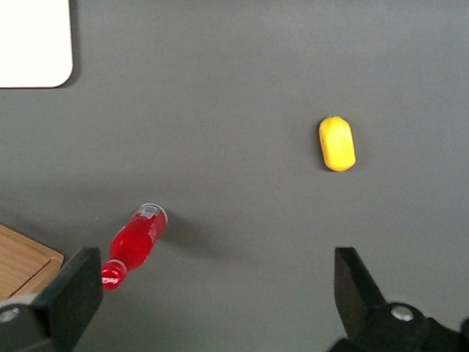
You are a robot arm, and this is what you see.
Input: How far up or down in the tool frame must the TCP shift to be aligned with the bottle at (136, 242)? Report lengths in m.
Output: Go 0.152 m down.
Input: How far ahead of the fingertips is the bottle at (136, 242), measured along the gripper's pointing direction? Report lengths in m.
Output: About 0.341 m along the axis.
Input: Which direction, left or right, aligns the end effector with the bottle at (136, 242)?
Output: Going by the photo, left.
